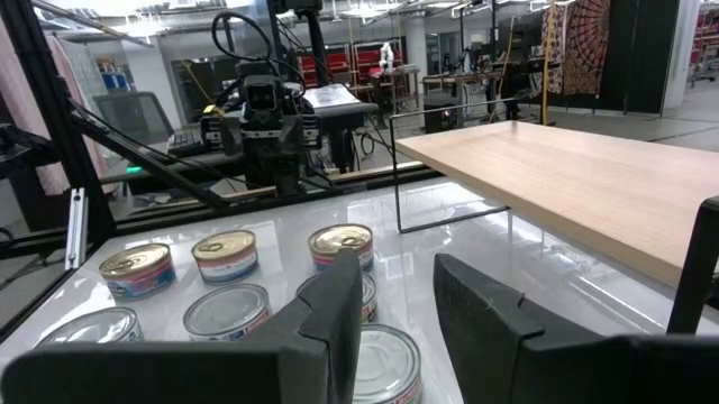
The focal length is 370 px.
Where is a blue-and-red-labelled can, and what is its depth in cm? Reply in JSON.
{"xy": [138, 269], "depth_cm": 46.8}
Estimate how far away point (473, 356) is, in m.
0.081
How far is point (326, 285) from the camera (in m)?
0.080
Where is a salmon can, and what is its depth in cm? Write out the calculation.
Location: (223, 253)
Edges: (197, 261), (256, 252)
Size in pixels = √((256 − 197)² + (261 − 252)²) = 60 px
Actual size ≈ 7.6 cm
Distance from the camera = focal length × actual size / size in pixels = 370 × 7.6 / 60 = 46.9 cm
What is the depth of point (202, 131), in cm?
55.4
